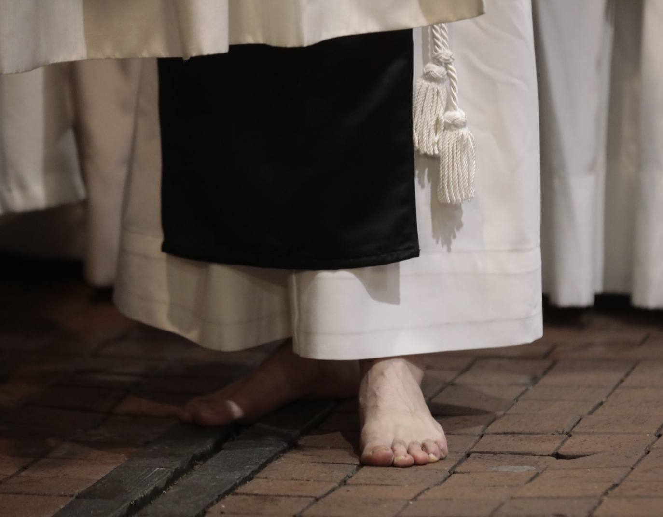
Quick one: depth of the white rope cord at (x=455, y=140)? Round it.
around 7 feet
From where this photo was taken, how far away is the surface at (x=93, y=80)? Round it.
around 9 feet
Say whether the black fabric panel is located less than 8.7 feet from the camera that shot this. Yes or no?
yes
